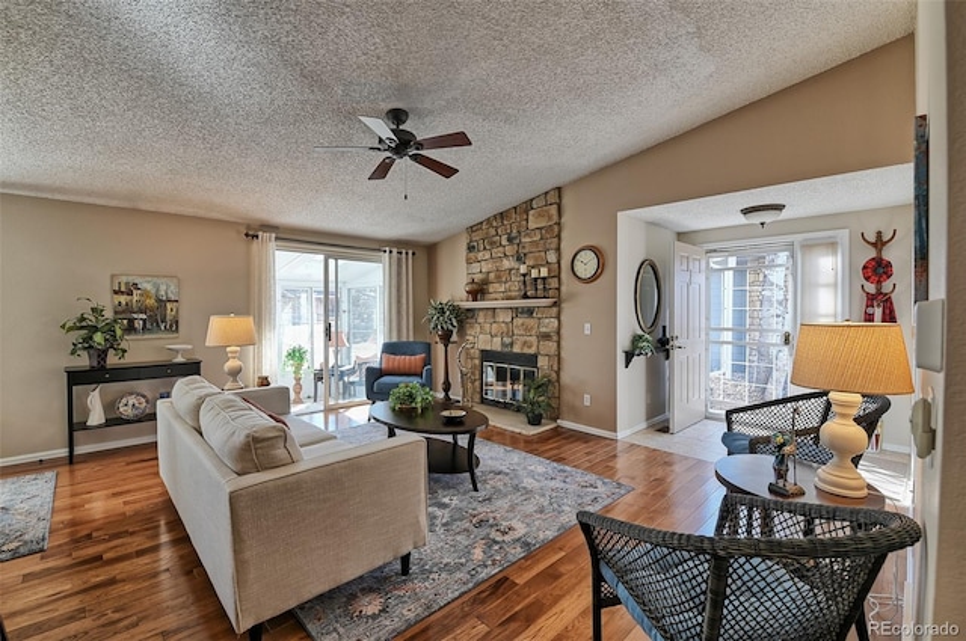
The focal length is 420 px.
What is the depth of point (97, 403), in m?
3.772
